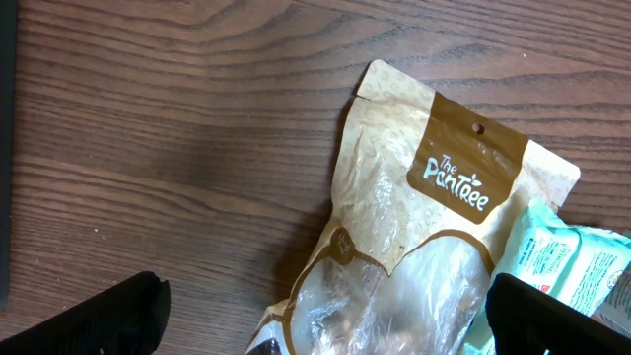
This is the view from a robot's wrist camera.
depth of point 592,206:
212 mm
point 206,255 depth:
219 mm
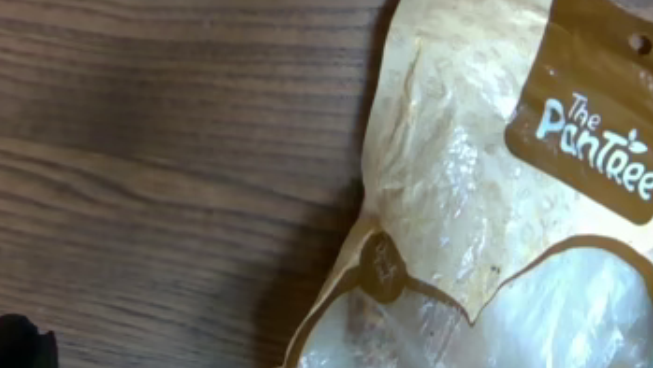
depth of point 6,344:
86 mm
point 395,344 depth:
186 mm
